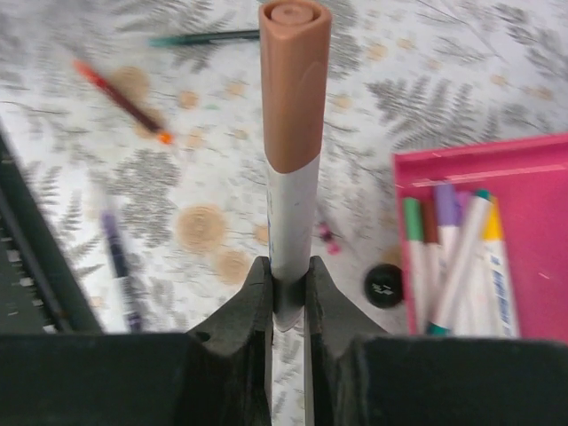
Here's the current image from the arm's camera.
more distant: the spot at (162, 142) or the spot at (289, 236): The spot at (162, 142).
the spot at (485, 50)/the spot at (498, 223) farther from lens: The spot at (485, 50).
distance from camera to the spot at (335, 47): 13.6 inches.
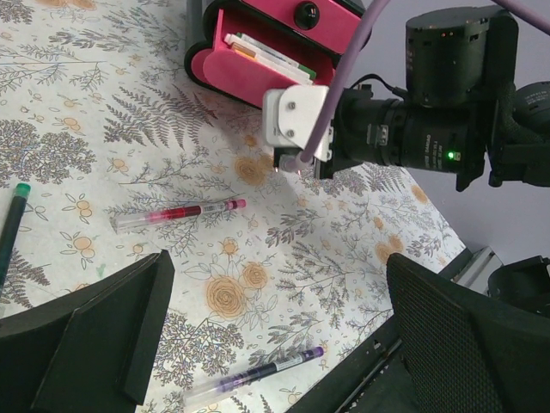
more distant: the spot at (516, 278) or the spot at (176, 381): The spot at (516, 278).
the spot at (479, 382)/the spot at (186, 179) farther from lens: The spot at (186, 179).
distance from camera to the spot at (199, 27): 16.5 inches.
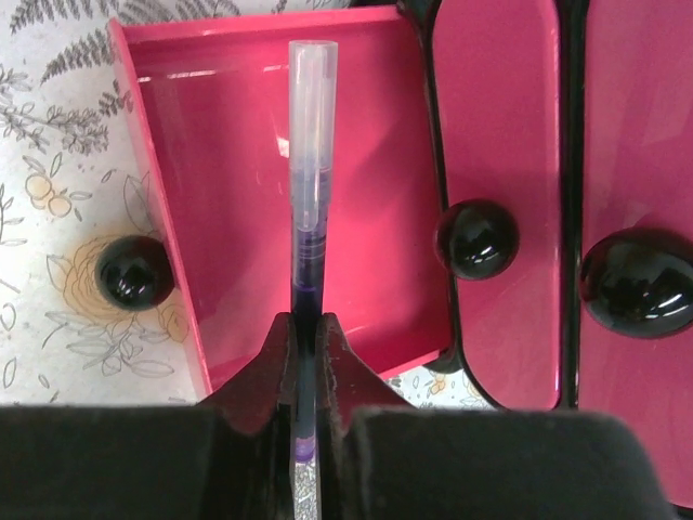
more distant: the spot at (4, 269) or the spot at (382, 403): The spot at (4, 269).
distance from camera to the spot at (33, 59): 6.4 inches.
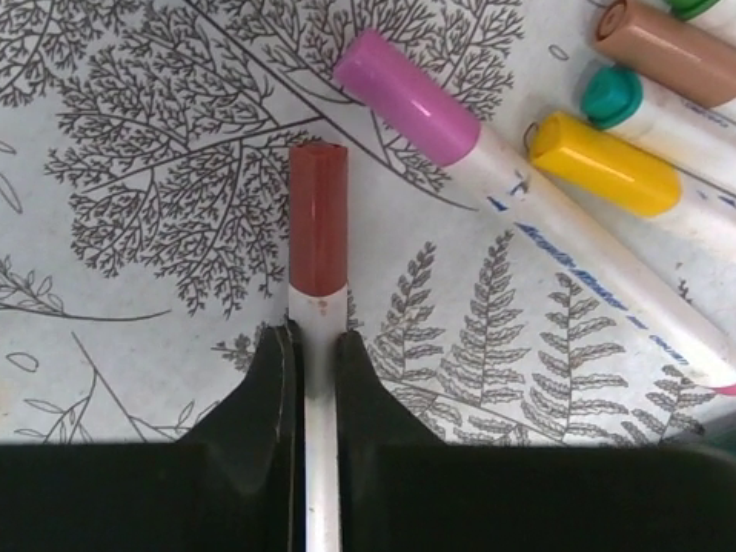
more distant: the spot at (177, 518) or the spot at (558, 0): The spot at (558, 0).
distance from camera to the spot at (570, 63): 5.5 inches.
